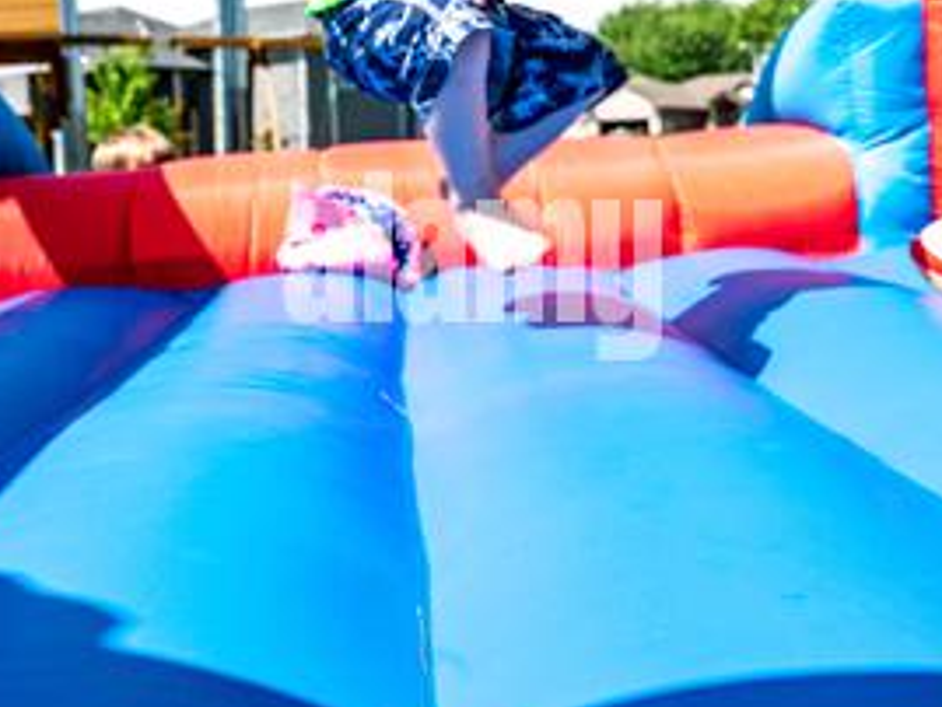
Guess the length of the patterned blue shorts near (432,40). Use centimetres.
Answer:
approximately 39.8 cm
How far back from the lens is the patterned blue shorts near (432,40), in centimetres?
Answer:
approximately 207.4 cm
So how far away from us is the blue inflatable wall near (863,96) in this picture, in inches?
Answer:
approximately 115.1 in
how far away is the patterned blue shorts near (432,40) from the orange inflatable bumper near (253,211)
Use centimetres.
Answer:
approximately 101.7 cm
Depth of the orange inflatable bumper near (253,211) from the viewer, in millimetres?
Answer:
approximately 3018 mm
